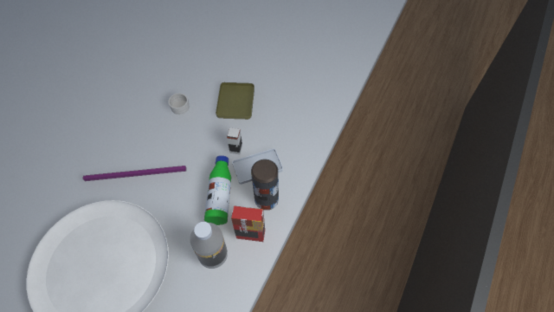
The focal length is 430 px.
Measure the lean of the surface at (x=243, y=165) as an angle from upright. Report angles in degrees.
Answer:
Roughly 90 deg
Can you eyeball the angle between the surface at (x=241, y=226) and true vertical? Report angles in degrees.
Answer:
Roughly 0 deg
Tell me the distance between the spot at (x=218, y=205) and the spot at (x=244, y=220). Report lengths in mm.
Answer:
Roughly 101 millimetres
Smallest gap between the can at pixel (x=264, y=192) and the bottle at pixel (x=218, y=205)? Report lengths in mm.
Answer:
Roughly 52 millimetres
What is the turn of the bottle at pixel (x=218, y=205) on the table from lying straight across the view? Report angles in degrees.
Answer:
Roughly 88 deg
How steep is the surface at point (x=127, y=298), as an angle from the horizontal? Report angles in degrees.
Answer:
Roughly 0 deg
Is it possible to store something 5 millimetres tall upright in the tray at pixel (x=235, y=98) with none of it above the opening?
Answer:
Yes
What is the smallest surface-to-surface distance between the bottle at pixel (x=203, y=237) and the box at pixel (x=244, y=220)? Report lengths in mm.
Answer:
Roughly 26 millimetres
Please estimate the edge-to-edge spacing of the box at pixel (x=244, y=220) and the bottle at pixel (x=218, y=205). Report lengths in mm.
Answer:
Roughly 22 millimetres
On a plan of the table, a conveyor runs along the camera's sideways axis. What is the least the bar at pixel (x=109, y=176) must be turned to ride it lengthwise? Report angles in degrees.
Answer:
Roughly 6 deg
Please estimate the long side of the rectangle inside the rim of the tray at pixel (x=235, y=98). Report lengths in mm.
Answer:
Roughly 104 millimetres
